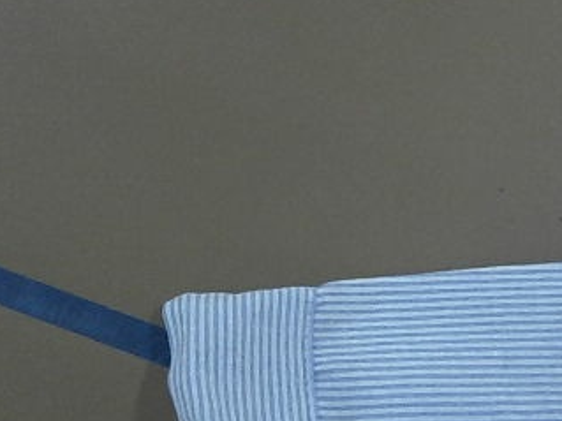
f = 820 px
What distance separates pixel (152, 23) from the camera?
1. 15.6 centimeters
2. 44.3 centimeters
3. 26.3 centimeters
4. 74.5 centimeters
3. 26.3 centimeters
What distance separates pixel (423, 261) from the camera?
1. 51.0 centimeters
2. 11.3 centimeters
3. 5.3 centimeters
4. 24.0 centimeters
4. 24.0 centimeters
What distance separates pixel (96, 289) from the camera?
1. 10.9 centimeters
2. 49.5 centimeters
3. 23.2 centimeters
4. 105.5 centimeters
3. 23.2 centimeters
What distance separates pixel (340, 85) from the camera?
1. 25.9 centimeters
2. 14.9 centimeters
1. 25.9 centimeters
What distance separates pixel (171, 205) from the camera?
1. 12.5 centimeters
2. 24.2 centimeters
2. 24.2 centimeters
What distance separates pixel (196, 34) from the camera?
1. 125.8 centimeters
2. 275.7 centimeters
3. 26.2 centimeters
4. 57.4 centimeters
3. 26.2 centimeters
